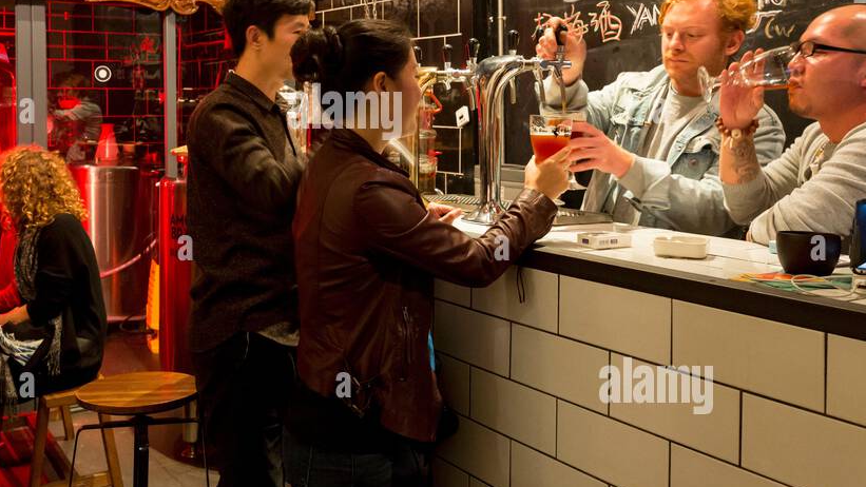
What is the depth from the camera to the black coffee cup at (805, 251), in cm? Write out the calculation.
Edge pixels: (776, 252), (841, 252)
True size across the line of sight ≈ 9.6 cm
Size in pixels = 841 - 776 = 65 px
Focal length ≈ 860 px
Depth = focal length × true size / size in pixels = 860 × 9.6 / 65 = 127.0 cm
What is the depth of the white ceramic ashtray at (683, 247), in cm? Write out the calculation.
Edge pixels: (652, 246), (707, 248)
True size across the line of sight ≈ 9.5 cm
Size in pixels = √((707 - 652)² + (248 - 246)²) = 55 px
Depth = focal length × true size / size in pixels = 860 × 9.5 / 55 = 148.5 cm
